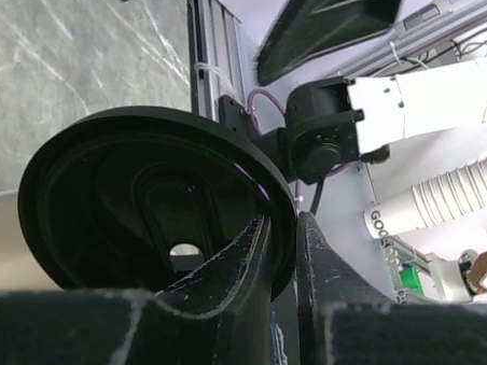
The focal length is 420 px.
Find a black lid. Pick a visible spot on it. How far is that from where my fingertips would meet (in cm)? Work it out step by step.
Where the fingertips would meet: pixel (286, 219), depth ≈ 14.9 cm
Black lid: pixel (130, 183), depth ≈ 14.9 cm
Ahead = object depth − fingertip depth = 14.9 − 14.9 = 0.0 cm
Right of the fingertips ≈ -5.5 cm
Down from the fingertips ≈ -1.3 cm
Straight-line distance = √(ahead² + right² + down²) = √(0.0² + (-5.5)² + (-1.3)²) = 5.7 cm
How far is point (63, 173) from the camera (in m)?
0.133
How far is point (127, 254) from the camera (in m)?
0.159
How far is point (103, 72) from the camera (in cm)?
36.2
